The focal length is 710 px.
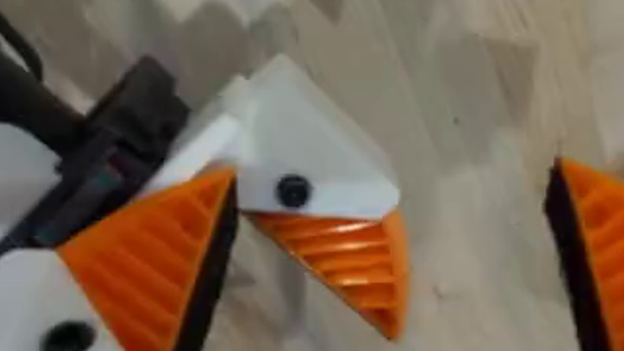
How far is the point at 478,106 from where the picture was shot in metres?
0.386

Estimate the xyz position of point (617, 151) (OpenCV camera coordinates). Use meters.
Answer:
(0.175, -0.014, 0.396)

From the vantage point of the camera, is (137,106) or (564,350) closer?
(137,106)

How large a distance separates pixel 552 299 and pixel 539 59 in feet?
0.507

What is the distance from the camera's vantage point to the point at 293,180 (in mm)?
207

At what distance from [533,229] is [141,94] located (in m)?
0.276

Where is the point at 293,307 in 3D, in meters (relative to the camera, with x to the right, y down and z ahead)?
(-0.010, 0.080, 0.437)

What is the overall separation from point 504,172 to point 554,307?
10.1 cm

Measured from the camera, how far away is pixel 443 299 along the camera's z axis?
17.11 inches

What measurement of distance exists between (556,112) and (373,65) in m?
0.107

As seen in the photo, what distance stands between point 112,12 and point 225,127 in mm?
206

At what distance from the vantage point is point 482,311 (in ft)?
1.437

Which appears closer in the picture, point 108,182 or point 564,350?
point 108,182

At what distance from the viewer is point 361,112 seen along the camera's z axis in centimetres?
38.7

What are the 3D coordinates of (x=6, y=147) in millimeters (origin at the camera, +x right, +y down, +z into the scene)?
(-77, -7, 189)

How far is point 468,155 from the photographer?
0.397 meters

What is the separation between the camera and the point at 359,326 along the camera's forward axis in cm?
44.2

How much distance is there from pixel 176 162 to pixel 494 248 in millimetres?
277

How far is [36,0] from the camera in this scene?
36.5 centimetres

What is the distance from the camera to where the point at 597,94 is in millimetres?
383
